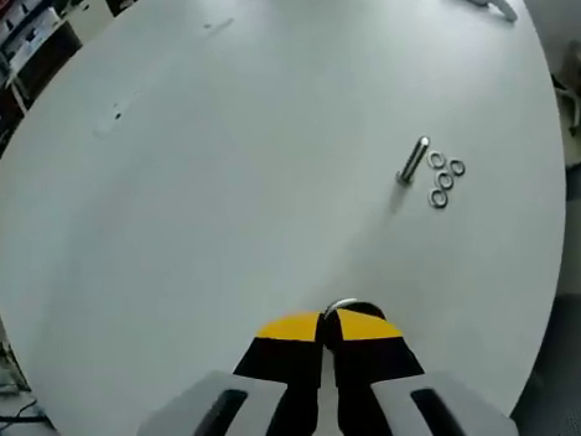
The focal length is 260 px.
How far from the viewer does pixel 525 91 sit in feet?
0.787

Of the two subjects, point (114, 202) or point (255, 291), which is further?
point (114, 202)

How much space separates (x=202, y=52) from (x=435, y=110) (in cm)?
34.5

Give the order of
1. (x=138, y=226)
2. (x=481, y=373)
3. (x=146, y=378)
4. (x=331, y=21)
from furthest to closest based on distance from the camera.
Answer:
1. (x=331, y=21)
2. (x=138, y=226)
3. (x=146, y=378)
4. (x=481, y=373)

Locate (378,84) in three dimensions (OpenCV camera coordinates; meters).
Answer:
(0.100, -0.155, 0.264)

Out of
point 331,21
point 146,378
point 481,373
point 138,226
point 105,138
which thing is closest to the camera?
point 481,373

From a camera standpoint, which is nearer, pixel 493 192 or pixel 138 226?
pixel 493 192

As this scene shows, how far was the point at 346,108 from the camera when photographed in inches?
10.10

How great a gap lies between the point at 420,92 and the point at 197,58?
321 mm

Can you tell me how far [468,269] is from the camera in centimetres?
18.6

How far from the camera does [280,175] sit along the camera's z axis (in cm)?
23.9

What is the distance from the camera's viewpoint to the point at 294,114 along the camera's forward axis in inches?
10.29

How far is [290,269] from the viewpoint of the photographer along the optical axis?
209mm

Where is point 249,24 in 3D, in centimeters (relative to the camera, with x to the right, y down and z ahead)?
(-8.0, -31.8, 34.6)

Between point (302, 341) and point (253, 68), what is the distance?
323mm

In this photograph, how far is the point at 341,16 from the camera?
328 mm

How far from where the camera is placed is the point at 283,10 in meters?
0.353

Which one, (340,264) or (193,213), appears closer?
(340,264)

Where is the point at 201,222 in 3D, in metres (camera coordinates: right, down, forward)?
(-0.083, 0.005, 0.233)

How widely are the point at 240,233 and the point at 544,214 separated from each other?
318 mm

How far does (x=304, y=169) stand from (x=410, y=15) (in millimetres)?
371

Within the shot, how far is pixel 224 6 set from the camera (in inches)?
15.43

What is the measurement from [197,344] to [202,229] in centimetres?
10.3
